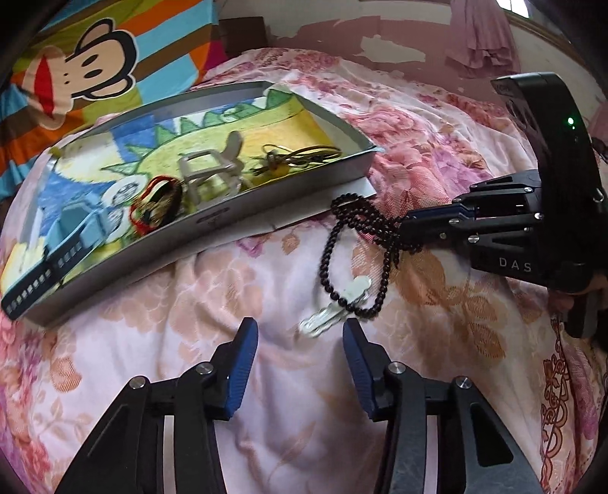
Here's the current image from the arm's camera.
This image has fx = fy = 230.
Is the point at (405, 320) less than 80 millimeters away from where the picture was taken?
nope
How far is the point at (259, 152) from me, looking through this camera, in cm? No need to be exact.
About 22 centimeters from the camera.
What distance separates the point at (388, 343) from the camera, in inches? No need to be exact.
Roughly 5 inches from the viewpoint.
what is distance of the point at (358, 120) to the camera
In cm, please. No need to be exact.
27 centimeters.
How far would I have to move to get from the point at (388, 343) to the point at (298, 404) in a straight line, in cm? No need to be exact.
Estimated: 6 centimeters.
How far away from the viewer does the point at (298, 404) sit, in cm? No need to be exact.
10 centimeters, roughly.
